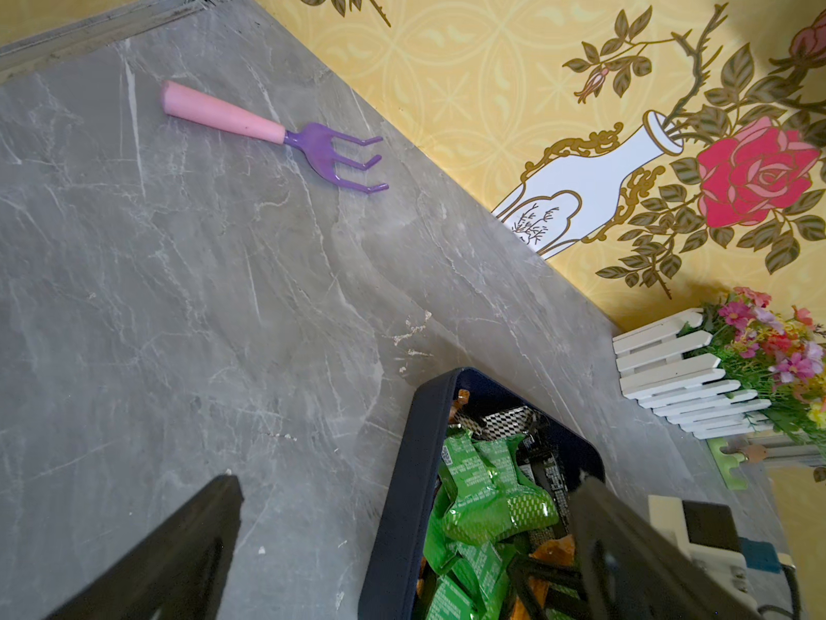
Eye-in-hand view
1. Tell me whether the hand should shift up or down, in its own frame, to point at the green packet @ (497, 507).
It's down.
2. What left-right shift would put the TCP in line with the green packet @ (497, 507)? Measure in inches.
Around 3.1in right.
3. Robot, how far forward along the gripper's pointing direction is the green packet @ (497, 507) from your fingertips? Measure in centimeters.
Estimated 11.3cm.
